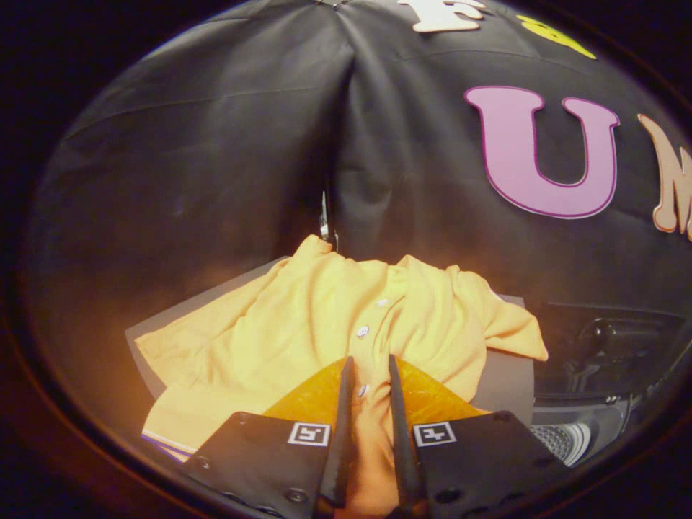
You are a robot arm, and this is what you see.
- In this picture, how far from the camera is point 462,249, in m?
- 0.45 m
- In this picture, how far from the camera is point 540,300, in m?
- 0.36 m
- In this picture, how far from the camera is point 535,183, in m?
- 0.30 m
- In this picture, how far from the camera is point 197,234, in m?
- 0.33 m
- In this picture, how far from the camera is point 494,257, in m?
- 0.41 m
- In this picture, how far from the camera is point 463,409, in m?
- 0.07 m
